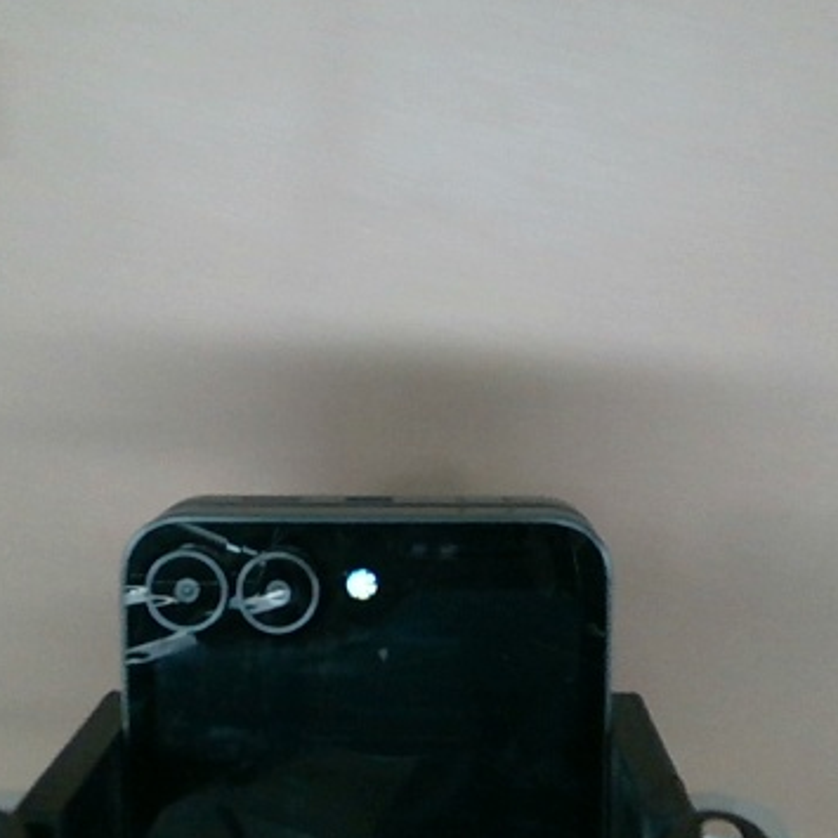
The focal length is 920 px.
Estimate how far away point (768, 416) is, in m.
0.238
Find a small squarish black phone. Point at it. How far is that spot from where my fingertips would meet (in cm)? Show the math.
Where the fingertips would meet: pixel (372, 726), depth ~ 16.4 cm
Small squarish black phone: pixel (367, 676), depth ~ 13.0 cm
Forward = object depth - fingertip depth = 13.0 - 16.4 = -3.4 cm
Right of the fingertips ~ 0.1 cm
Down from the fingertips ~ -2.0 cm
Distance = sqrt(forward**2 + right**2 + down**2) = sqrt((-3.4)**2 + 0.1**2 + (-2.0)**2) = 3.9 cm
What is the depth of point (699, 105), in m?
0.226
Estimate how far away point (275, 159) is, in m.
0.230
